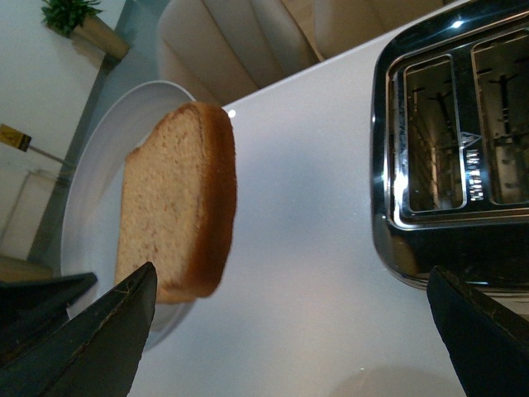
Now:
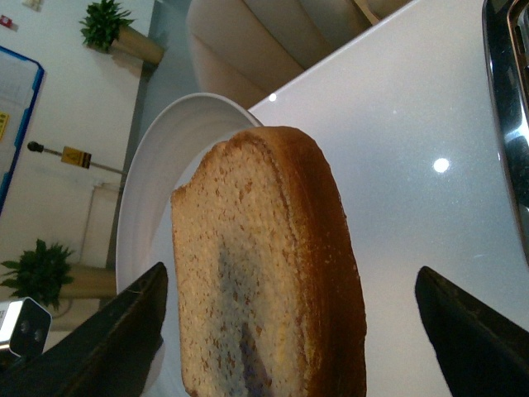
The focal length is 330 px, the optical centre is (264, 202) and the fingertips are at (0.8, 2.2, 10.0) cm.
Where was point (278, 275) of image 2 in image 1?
[192, 180]
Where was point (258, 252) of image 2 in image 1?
[183, 172]
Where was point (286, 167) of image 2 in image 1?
[206, 121]
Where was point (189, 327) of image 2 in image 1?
[126, 250]
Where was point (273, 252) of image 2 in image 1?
[191, 168]
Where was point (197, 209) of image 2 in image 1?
[147, 160]
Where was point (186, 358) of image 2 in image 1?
[120, 270]
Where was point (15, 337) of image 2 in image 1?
out of view
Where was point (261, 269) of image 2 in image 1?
[184, 181]
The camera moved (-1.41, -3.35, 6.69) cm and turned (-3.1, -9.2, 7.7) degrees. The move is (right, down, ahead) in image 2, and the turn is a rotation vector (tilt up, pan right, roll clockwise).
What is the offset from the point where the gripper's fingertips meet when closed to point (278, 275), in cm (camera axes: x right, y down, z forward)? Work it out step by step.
Same point in image 1: (192, 180)
Lens distortion: small
With the camera's turn undone = (192, 180) rotated by (3.1, 9.2, -7.7) degrees = (242, 169)
Disparity in y = 169 - 275 = -106 px
Pixels from centre = 169 - 202 = -33 px
Depth = (focal length × move down - pixels from centre × move ahead) / disparity = (330 × (-3.35) - (-33) × 6.69) / (-106) = (-1105.5 - (-220.77)) / (-106) = -884.73 / (-106) = 8.3 cm
Right of the camera = (x - centre x) × depth / focal length = (278 - 264) × 8.3 / 330 = 0.4 cm
Down from the camera = (y - centre y) × depth / focal length = (275 - 202) × 8.3 / 330 = 1.8 cm
Offset = (right, down, depth) - fingertips = (0.4, 1.8, 8.3) - (0.8, 2.2, 10.0) = (-0.4, -0.4, -1.7) cm
Between the fingers? maybe
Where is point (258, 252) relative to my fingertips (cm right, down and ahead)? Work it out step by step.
Same point in image 1: (183, 172)
Lens distortion: small
With the camera's turn undone = (183, 172) rotated by (3.1, 9.2, -7.7) degrees = (233, 162)
Disparity in y = 162 - 252 = -90 px
Pixels from centre = 162 - 202 = -40 px
Depth = (focal length × move down - pixels from centre × move ahead) / disparity = (330 × (-3.35) - (-40) × 6.69) / (-90) = (-1105.5 - (-267.6)) / (-90) = -837.9 / (-90) = 9.3 cm
Right of the camera = (x - centre x) × depth / focal length = (258 - 264) × 9.3 / 330 = -0.2 cm
Down from the camera = (y - centre y) × depth / focal length = (252 - 202) × 9.3 / 330 = 1.4 cm
Offset = (right, down, depth) - fingertips = (-0.2, 1.4, 9.3) - (0.8, 2.2, 10.0) = (-1.0, -0.8, -0.7) cm
Between the fingers? maybe
